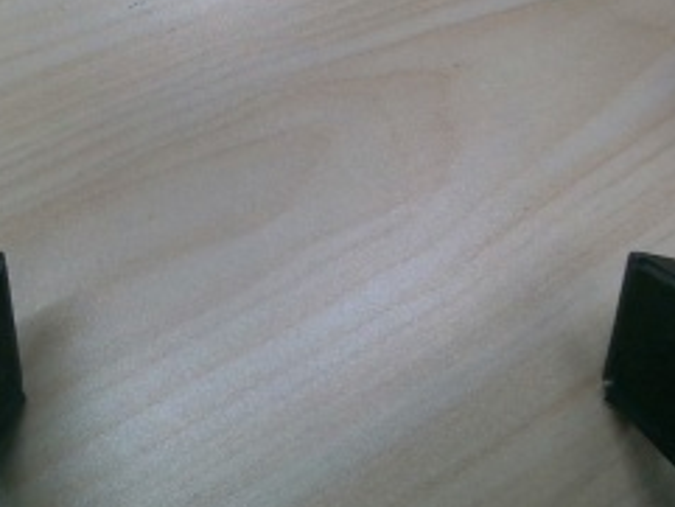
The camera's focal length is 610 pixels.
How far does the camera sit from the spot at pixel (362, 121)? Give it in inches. 5 in from the camera.
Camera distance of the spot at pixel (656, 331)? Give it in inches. Roughly 3 in from the viewpoint.
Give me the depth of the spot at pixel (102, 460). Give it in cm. Somewhere near 9 cm.
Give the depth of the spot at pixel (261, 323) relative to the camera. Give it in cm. I'd say 10 cm.
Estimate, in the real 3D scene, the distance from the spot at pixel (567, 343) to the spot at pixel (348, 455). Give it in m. Just about 0.04 m.
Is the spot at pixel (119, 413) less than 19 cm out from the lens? yep
